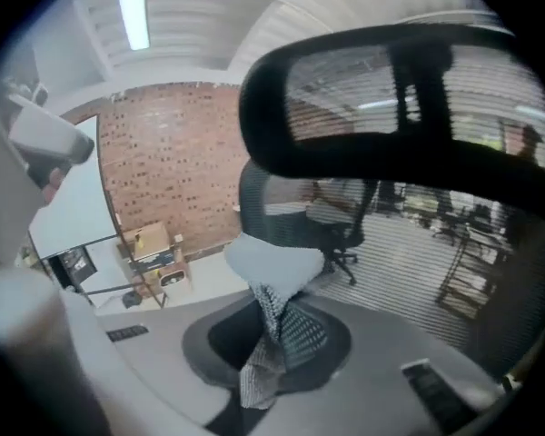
What distance is the surface at (177, 236) from the camera at?
~5.0 feet
Distance to the surface at (235, 183) exceeds distance to the surface at (187, 297) by how much?
~2.1 feet
Let me know the depth of the surface at (171, 123).
~3.9 feet
If I'm looking through this camera, how far away is the surface at (165, 178)?
~4.4 feet
What's the depth of the surface at (168, 132) in this frame?
~4.0 feet
